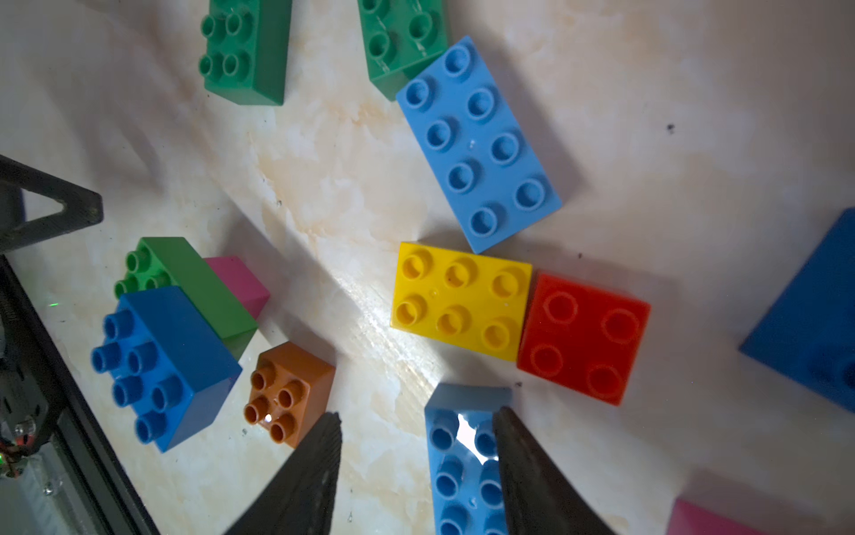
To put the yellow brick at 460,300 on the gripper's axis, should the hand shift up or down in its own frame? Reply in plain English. In the gripper frame, pointing straight at the yellow brick at 460,300 requires the gripper to move up.
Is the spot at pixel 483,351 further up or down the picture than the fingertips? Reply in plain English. The spot at pixel 483,351 is further up in the picture.
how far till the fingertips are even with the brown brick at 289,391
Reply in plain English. The gripper's remaining advance to be level with the brown brick at 289,391 is 3.1 cm.
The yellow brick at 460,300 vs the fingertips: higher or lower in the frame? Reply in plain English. The yellow brick at 460,300 is higher in the frame.
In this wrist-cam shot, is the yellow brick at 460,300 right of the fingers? yes
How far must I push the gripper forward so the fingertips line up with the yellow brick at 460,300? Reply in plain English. Along where the gripper points, the separation between its tips and the yellow brick at 460,300 is 2.8 cm.
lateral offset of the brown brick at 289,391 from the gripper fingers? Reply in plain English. Seen from the wrist camera, the brown brick at 289,391 is offset from the fingertips by 5.7 cm to the left.
